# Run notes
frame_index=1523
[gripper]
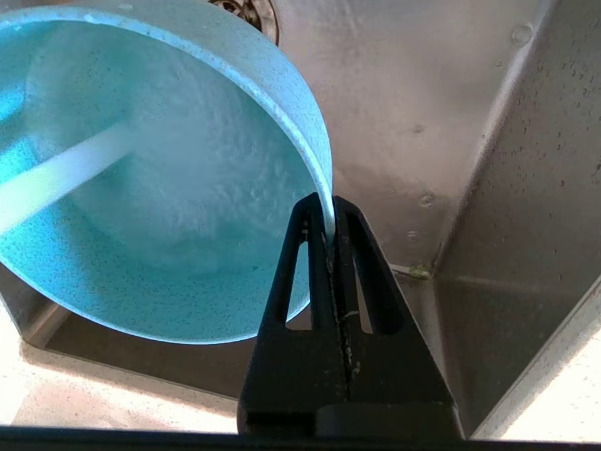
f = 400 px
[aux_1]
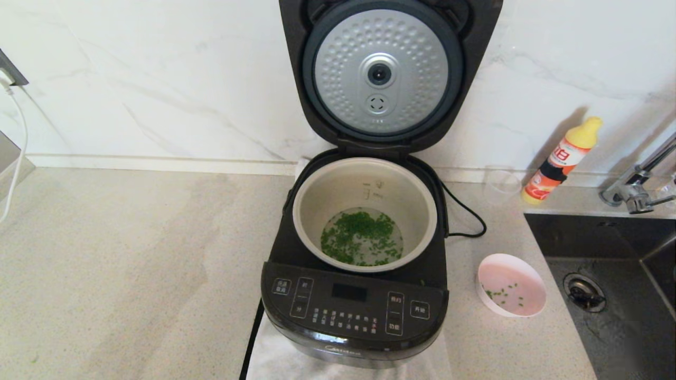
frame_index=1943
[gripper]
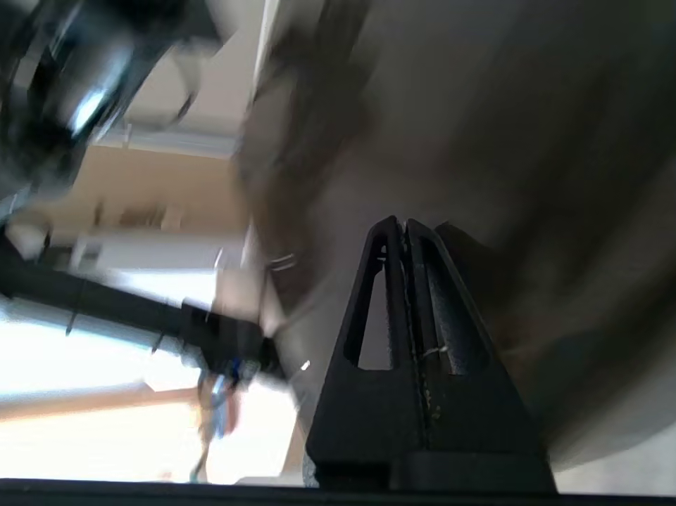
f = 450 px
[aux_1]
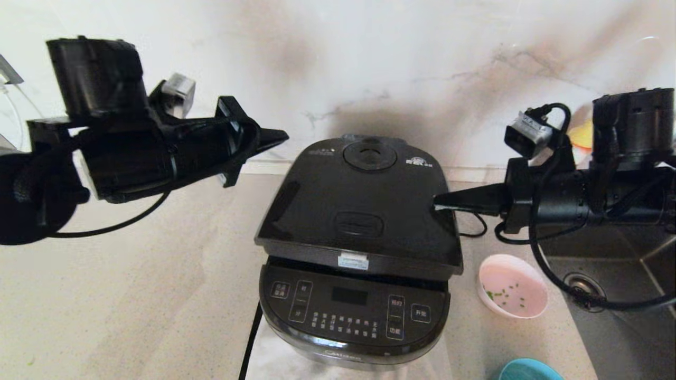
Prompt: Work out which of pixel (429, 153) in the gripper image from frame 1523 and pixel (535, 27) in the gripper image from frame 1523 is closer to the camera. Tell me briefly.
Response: Pixel (535, 27) in the gripper image from frame 1523 is closest.

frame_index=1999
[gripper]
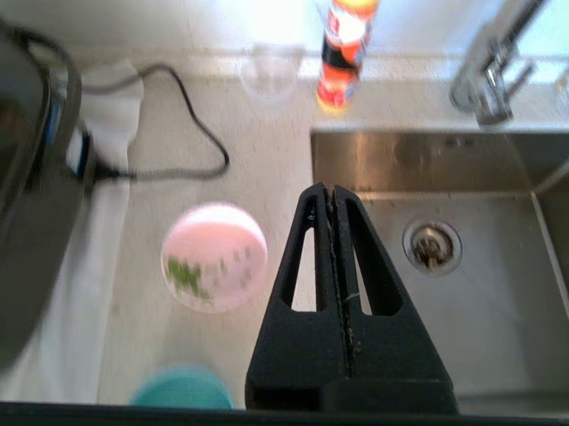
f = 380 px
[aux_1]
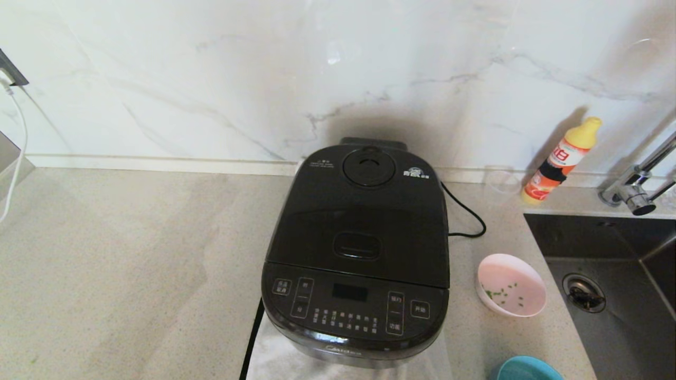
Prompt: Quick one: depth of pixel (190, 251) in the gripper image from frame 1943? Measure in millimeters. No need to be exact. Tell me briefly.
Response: 2314 mm or so.

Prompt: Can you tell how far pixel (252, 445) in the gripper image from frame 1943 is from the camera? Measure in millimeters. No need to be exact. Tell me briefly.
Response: It's roughly 1075 mm from the lens.

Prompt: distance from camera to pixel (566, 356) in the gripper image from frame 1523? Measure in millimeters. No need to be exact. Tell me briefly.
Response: It's about 237 mm away.

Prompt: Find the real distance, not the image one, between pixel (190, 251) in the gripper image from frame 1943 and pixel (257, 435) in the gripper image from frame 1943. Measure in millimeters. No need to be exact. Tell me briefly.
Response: 1452 mm

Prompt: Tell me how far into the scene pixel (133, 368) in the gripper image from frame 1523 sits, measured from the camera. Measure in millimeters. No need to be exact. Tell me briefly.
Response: Close to 361 mm.

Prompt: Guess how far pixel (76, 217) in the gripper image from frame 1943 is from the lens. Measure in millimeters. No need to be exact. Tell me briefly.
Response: The depth is 2276 mm.

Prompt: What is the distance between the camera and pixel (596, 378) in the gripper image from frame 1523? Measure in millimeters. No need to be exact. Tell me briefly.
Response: Estimated at 238 mm.

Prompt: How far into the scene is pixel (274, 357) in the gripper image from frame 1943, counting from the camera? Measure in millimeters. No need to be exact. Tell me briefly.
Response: Its depth is about 620 mm.

